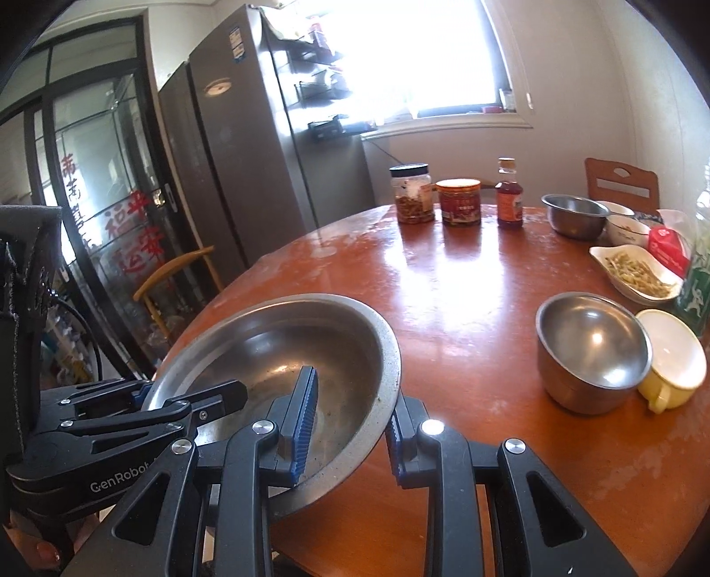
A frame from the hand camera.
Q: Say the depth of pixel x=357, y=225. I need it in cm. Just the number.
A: 70.9
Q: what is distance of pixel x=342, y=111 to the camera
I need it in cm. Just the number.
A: 114.0
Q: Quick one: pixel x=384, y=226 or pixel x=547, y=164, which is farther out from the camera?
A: pixel x=547, y=164
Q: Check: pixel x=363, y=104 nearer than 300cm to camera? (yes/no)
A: Yes
